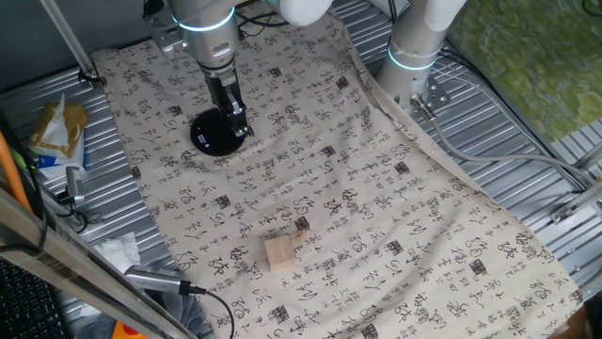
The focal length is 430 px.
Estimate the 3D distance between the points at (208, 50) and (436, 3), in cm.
48.0
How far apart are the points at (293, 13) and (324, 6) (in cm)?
5.7
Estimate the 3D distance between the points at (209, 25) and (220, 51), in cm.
5.9
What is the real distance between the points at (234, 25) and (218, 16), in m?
0.06
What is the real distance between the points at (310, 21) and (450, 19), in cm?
45.0
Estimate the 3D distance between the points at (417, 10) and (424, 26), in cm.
4.0
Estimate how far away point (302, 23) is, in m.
0.65
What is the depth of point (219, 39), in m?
0.71
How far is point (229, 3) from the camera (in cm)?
67.6
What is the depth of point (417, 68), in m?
1.08
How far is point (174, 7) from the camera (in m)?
0.65
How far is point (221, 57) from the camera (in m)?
0.74
